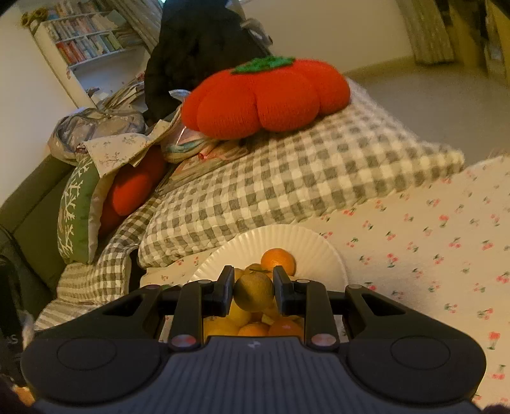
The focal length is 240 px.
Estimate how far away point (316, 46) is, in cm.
162.1
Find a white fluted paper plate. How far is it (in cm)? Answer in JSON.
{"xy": [319, 262], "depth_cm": 23.4}
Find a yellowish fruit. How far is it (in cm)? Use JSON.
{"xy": [257, 328], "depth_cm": 20.3}
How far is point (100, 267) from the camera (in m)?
0.45
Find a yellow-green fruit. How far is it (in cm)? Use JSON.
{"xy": [254, 294], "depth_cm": 12.5}
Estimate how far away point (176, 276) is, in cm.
39.8
